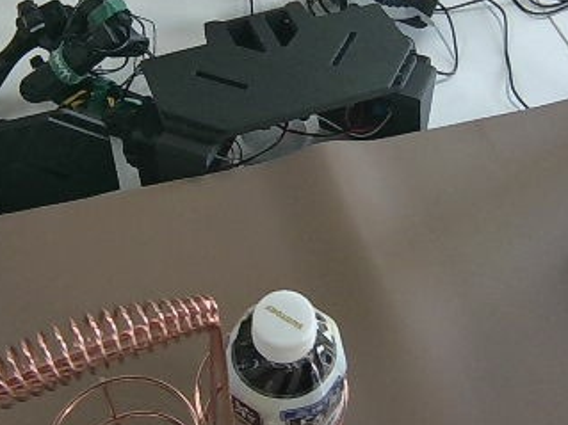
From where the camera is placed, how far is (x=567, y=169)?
0.715 m

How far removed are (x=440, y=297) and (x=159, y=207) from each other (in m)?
0.236

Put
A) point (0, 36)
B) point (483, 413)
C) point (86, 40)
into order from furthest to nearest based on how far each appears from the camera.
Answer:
point (0, 36) > point (86, 40) > point (483, 413)

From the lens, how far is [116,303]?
0.631 meters

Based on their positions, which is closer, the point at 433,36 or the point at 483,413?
the point at 483,413

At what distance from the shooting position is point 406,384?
1.979 feet

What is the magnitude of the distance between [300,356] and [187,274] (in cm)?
26.8

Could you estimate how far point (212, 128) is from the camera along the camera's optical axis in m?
0.693

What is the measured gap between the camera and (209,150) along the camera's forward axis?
0.691 m

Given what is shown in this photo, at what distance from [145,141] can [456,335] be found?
31.0 cm

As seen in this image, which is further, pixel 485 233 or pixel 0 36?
pixel 0 36

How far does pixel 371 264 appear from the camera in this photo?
657 millimetres

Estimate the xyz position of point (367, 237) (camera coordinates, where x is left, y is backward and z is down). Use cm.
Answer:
(-6.7, -67.0, 2.0)

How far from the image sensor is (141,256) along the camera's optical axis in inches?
25.71

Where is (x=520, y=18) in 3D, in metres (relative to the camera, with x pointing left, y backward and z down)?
(-0.282, -0.976, -0.231)

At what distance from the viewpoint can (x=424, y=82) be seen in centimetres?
74.4

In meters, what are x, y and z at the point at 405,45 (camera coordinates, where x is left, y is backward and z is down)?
(-0.112, -0.760, -0.155)

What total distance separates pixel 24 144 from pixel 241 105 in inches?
7.26

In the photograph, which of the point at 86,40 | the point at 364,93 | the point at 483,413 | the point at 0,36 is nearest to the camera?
the point at 483,413

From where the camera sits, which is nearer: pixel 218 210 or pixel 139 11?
pixel 218 210

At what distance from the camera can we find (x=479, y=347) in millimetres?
621

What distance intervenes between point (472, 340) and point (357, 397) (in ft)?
0.323

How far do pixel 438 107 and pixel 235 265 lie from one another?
35.2 cm
